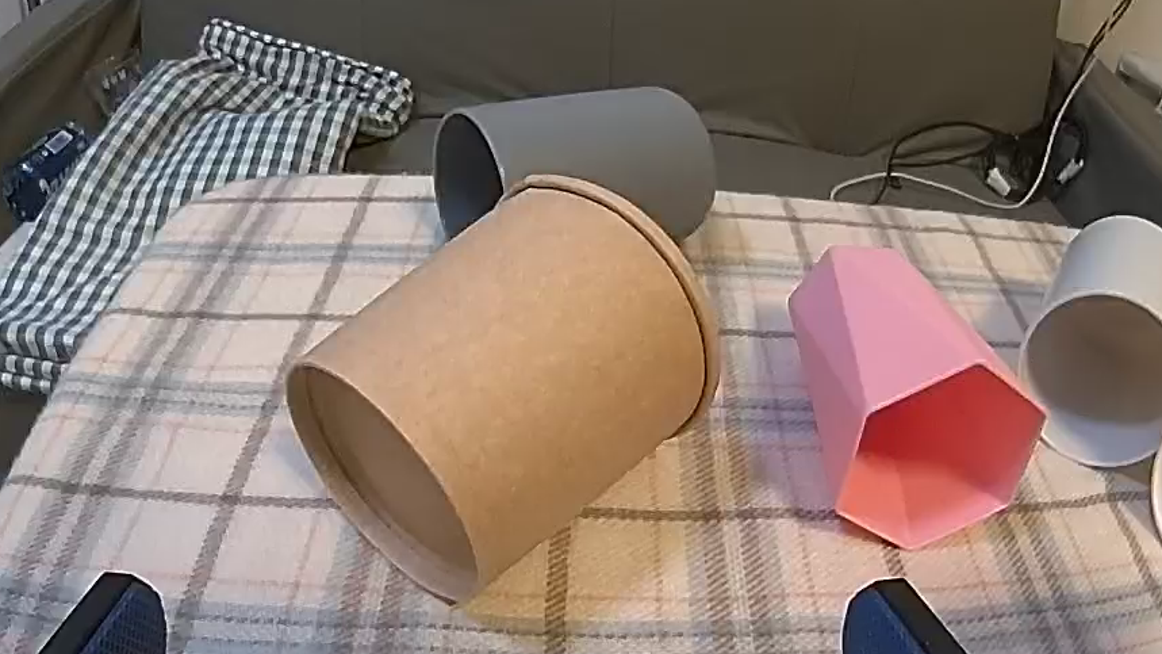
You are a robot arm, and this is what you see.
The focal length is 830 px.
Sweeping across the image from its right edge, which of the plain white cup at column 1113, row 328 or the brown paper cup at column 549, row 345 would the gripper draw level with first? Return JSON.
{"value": "the plain white cup"}
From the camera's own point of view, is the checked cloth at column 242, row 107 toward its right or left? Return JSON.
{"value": "left"}
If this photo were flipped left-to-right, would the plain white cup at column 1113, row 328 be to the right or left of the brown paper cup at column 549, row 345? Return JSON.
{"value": "left"}
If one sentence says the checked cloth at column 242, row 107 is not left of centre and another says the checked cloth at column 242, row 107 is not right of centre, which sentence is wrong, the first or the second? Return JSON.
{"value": "the first"}
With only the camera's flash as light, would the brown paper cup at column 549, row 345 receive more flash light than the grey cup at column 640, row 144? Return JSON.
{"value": "yes"}
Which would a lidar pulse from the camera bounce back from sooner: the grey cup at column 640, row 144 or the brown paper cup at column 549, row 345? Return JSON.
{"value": "the brown paper cup"}
